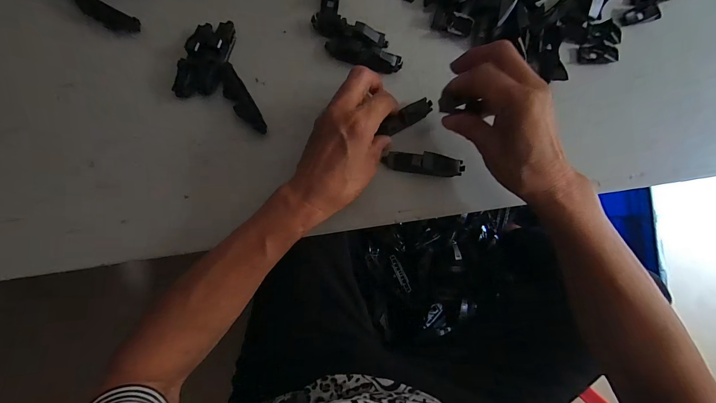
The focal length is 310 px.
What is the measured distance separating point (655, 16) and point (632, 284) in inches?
12.15

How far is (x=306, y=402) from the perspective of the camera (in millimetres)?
370

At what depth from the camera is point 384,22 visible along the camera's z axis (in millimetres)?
332

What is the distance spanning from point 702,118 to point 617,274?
0.26 meters

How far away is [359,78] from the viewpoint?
10.12 inches

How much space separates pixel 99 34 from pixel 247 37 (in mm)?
151

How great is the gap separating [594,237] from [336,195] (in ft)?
0.68

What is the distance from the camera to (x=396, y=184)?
1.035 feet

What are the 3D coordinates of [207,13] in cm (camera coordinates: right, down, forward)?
(-16.0, -20.0, 32.6)

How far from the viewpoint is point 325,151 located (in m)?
0.26

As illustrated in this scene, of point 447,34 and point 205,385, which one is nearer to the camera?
point 447,34

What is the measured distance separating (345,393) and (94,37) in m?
0.48

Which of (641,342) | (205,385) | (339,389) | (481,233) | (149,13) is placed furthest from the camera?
(481,233)

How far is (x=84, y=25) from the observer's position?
31.6 cm

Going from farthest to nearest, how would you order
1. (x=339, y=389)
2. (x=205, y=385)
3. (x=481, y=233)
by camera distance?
1. (x=481, y=233)
2. (x=205, y=385)
3. (x=339, y=389)

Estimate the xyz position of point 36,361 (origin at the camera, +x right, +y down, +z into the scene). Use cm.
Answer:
(-37.3, 18.5, 35.5)

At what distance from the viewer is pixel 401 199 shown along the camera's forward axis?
31.7cm

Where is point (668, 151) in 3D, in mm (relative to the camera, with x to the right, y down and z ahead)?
(335, -54, 331)

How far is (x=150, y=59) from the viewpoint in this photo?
1.042ft

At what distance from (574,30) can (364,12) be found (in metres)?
0.23

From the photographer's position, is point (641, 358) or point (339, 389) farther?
point (339, 389)

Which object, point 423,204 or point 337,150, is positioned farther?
point 423,204

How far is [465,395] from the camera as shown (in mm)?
498
